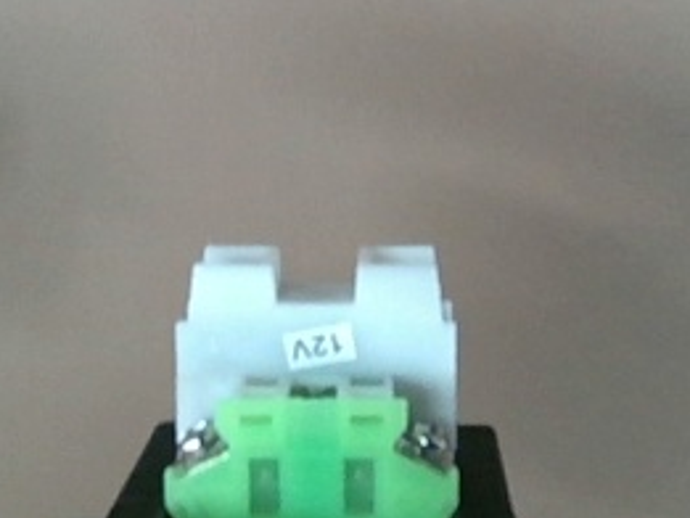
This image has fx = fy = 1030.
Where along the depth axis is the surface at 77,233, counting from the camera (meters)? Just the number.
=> 0.303
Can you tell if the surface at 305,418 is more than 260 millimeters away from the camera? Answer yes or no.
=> no
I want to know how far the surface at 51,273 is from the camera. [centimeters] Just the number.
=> 30.7
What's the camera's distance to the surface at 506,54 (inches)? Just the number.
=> 11.2
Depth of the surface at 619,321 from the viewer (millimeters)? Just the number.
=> 310
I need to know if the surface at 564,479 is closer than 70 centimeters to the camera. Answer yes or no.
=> yes
